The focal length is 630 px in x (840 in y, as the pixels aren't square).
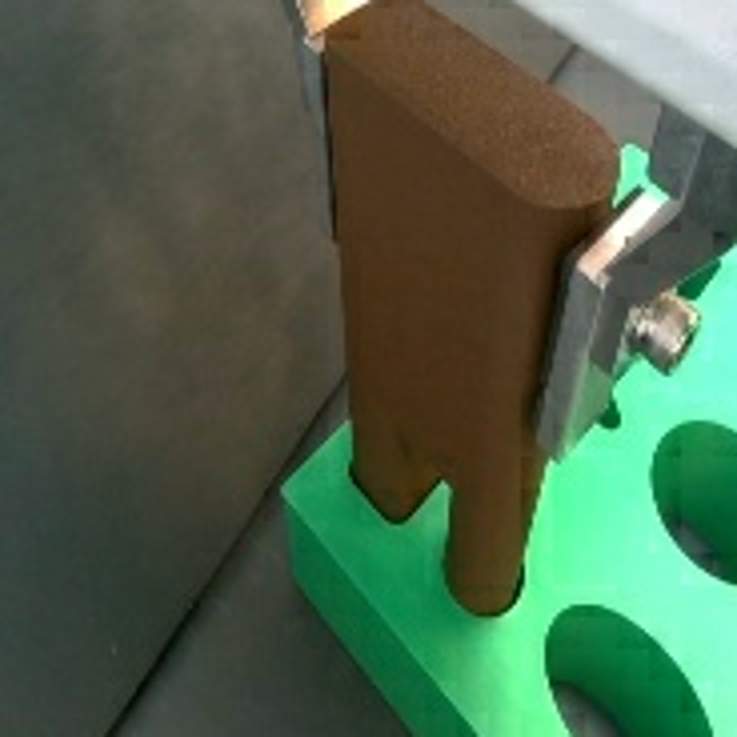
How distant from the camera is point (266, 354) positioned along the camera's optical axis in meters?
0.273

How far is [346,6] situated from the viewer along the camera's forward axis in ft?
0.470

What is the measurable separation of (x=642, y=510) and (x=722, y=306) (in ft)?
0.321

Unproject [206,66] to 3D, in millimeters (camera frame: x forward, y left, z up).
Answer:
(266, 65, 92)

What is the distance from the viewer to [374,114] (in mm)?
131

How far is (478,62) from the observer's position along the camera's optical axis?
130 mm

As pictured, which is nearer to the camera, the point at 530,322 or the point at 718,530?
the point at 530,322

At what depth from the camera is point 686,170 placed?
93mm

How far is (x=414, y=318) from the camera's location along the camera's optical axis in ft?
0.484

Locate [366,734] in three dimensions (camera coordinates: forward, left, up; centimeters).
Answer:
(22.2, 0.1, -10.0)

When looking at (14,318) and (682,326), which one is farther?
(14,318)

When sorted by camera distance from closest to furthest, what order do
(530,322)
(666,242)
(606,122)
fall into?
(666,242)
(530,322)
(606,122)

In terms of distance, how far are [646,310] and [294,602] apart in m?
0.180

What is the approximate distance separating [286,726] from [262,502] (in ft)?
0.240

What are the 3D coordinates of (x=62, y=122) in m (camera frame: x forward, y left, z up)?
(0.227, 0.105, 0.063)

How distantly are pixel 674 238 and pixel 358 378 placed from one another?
10.2 centimetres

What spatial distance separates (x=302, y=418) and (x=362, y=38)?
0.542 ft

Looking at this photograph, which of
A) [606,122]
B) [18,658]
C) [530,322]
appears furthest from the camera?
[606,122]

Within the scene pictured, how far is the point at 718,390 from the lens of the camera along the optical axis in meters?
0.242

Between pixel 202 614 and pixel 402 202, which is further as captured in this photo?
pixel 202 614

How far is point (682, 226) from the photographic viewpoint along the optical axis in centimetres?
9.5

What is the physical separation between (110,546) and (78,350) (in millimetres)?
52

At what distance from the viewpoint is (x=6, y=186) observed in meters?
0.213
